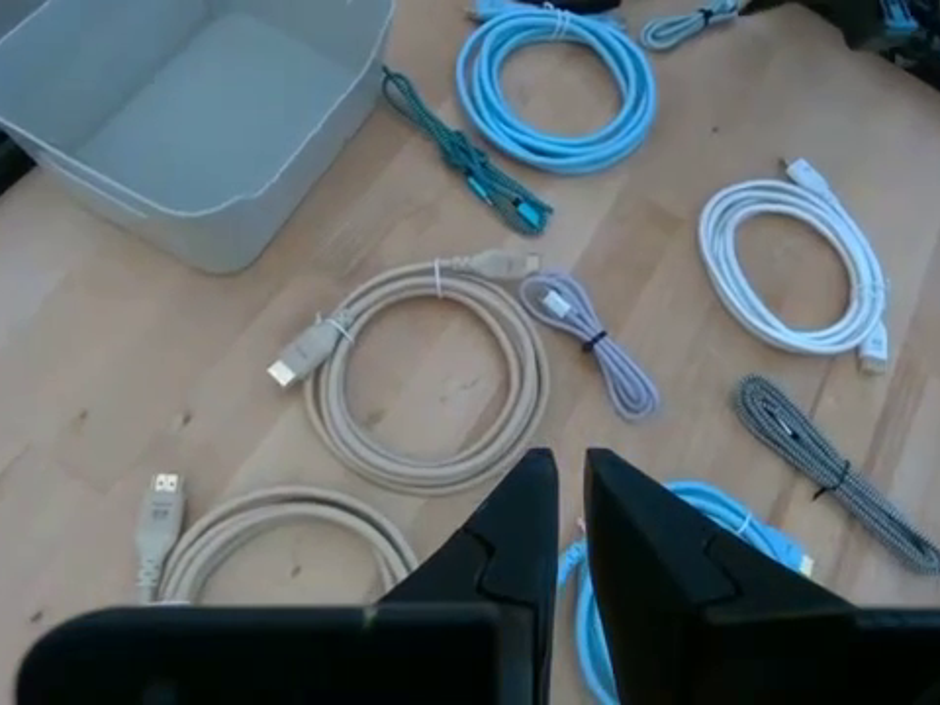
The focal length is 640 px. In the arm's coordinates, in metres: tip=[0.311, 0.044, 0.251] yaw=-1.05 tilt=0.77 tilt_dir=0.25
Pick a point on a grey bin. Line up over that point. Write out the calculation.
Grey bin: at (187, 104)
Spot straight below the gripper: (411, 570)
Gap right in the picture ≈ -0.160 m
Gap up in the picture ≈ 0.281 m
Picture right, in the arm's axes = (cos(yaw), sin(yaw)) = (cos(-1.05), sin(-1.05)) = (0.498, -0.867)
Picture up, in the arm's axes = (-sin(yaw), cos(yaw)) = (0.867, 0.498)
Move = gap right × picture right + gap up × picture up = -0.160 × (0.498, -0.867) + 0.281 × (0.867, 0.498) = (0.164, 0.279) m
Goal = tip + move = (0.311, 0.044) + (0.164, 0.279) = (0.475, 0.323) m
Length of the move = √(0.164² + 0.279²) = 0.324 m
Lined up before the move (within 0.02 m)? 0.324 ≥ 0.02, so no
